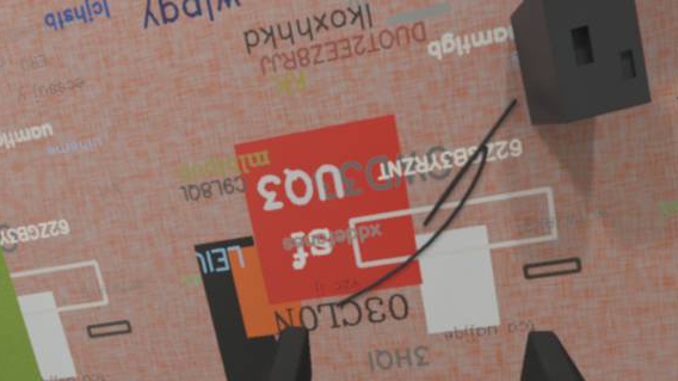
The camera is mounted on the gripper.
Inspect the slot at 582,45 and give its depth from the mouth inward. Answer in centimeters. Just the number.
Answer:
0.8
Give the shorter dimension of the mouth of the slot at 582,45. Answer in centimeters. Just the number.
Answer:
0.9
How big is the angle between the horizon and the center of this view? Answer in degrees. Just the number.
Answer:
78
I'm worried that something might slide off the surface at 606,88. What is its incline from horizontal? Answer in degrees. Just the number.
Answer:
0
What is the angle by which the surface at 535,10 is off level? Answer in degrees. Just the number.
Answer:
90
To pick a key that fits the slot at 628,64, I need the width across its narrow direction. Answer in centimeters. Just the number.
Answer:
0.6
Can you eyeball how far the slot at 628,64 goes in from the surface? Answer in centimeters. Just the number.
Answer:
0.3
